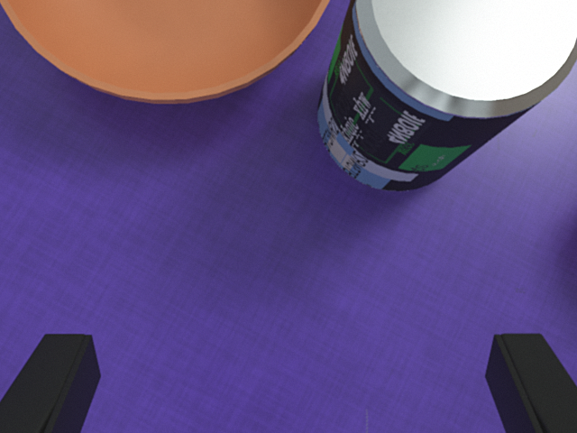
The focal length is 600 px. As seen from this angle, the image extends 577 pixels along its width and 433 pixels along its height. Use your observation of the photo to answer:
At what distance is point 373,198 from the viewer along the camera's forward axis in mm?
287

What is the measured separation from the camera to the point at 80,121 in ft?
0.931

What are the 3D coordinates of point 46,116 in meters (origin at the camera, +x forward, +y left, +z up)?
(0.283, 0.114, 0.047)

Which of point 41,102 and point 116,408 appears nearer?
point 116,408

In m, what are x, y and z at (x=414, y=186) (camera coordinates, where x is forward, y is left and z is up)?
(0.276, -0.057, 0.014)

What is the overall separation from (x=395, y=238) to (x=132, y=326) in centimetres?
12.7

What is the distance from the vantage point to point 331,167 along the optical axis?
0.946ft

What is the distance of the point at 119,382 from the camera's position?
26.4cm

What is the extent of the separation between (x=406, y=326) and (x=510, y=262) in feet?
0.194

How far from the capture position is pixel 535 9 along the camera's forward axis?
0.616 feet

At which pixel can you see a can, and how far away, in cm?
(438,81), 18.1 cm

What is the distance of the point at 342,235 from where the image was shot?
0.928ft

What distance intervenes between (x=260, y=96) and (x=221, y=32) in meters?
0.036

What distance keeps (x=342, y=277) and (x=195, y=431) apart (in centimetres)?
9.4

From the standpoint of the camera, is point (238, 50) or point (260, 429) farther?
point (238, 50)

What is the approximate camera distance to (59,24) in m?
0.275

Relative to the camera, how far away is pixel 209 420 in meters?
0.264
